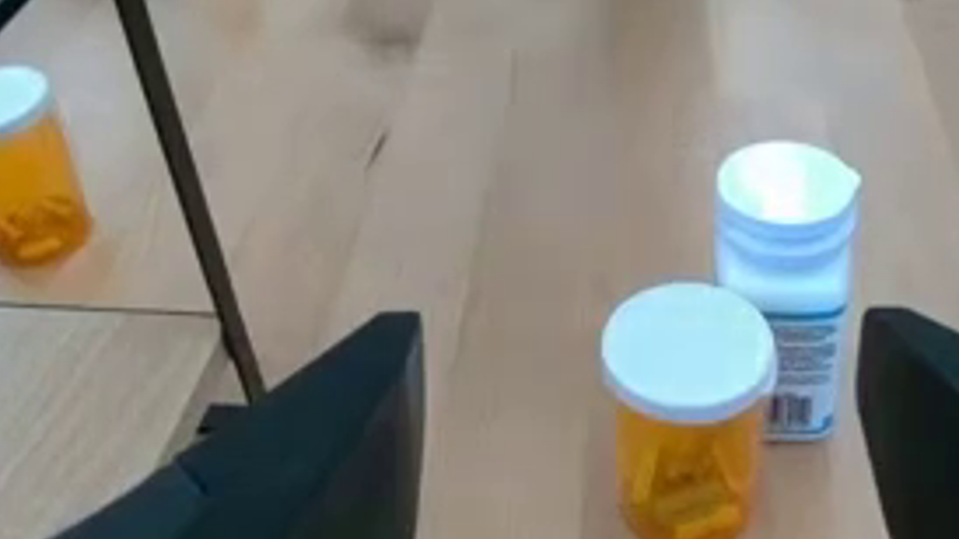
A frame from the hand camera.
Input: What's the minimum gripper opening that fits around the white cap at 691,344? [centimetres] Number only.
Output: 4.4
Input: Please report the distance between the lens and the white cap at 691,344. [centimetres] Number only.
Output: 29.4
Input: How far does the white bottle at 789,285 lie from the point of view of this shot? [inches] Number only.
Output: 12.4
